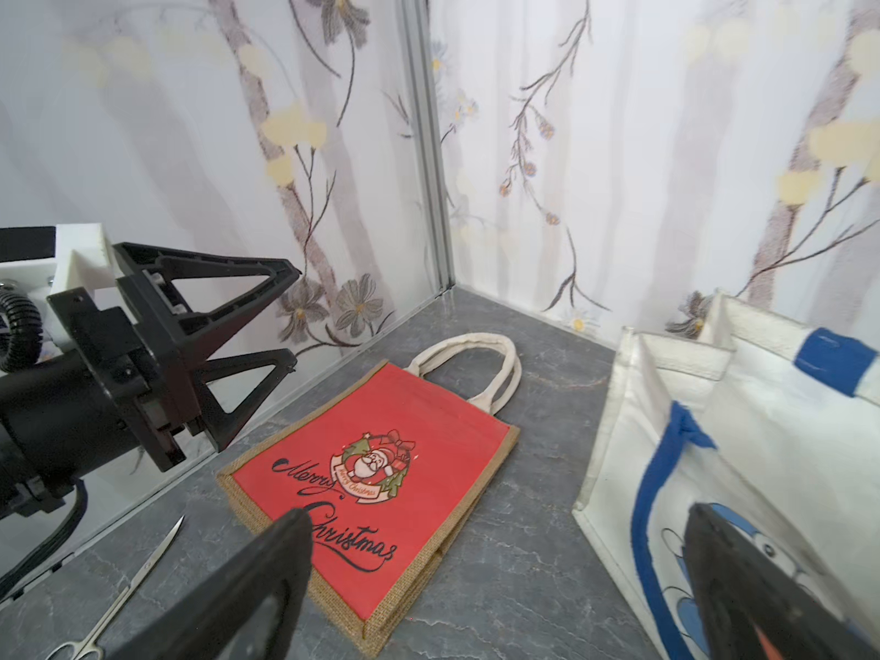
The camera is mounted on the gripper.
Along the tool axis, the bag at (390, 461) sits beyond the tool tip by 27 centimeters.
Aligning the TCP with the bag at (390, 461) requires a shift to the left.
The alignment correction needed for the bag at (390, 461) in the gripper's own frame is 13 centimeters left and 26 centimeters down.
